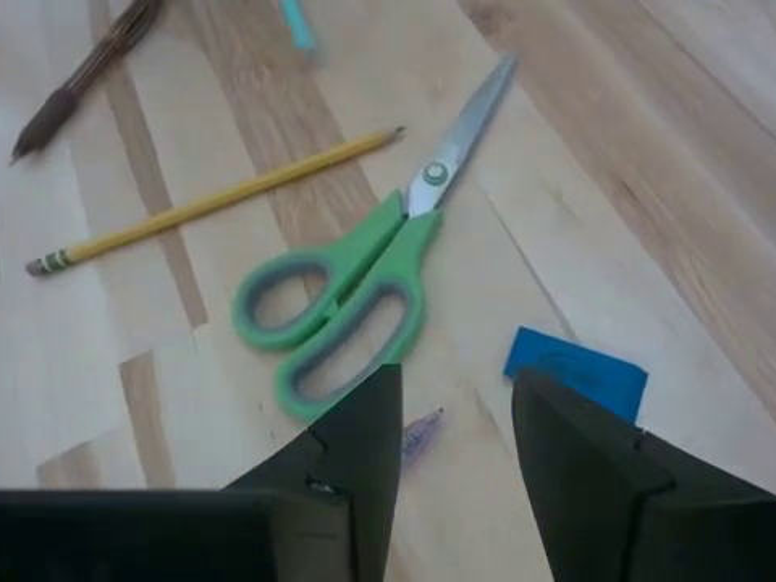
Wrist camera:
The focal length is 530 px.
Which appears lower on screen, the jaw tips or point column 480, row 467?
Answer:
Point column 480, row 467.
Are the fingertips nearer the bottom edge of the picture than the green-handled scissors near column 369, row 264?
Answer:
Yes.
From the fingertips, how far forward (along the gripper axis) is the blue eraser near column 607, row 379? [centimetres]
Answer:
7.2
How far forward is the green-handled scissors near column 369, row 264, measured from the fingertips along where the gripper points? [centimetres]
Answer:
11.9
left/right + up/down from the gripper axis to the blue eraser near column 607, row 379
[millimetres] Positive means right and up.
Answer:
[61, -40]
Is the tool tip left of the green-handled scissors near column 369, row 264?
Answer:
No.
